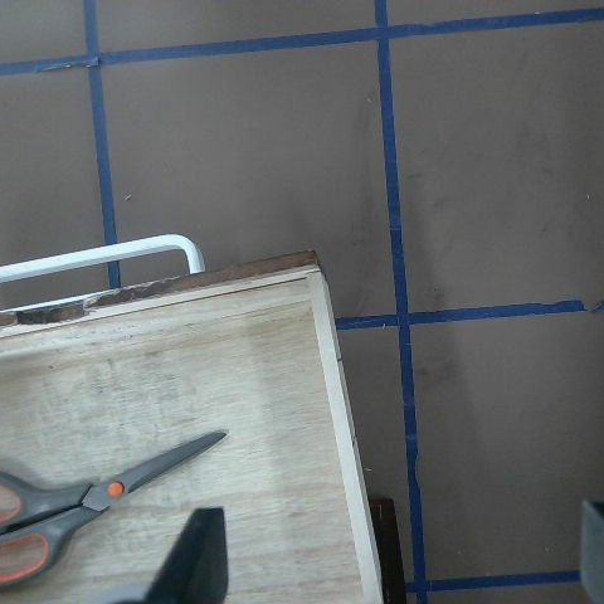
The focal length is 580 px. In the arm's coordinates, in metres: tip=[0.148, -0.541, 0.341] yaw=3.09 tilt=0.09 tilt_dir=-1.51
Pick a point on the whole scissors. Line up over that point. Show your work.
Whole scissors: at (77, 497)
Where the gripper would land: (378, 366)
Gap right in the picture ≈ -0.202 m
Gap up in the picture ≈ -0.067 m
Picture right, in the arm's axes = (cos(yaw), sin(yaw)) = (cos(3.09), sin(3.09)) = (-0.999, 0.052)
Picture up, in the arm's axes = (-sin(yaw), cos(yaw)) = (-0.052, -0.999)
Move = gap right × picture right + gap up × picture up = -0.202 × (-0.999, 0.052) + (-0.067) × (-0.052, -0.999) = (0.205, 0.056) m
Goal = tip + move = (0.148, -0.541) + (0.205, 0.056) = (0.353, -0.485) m
Distance to move = √(0.205² + 0.056²) = 0.213 m
Lined up already (within 0.02 m)? 0.213 ≥ 0.02, so no
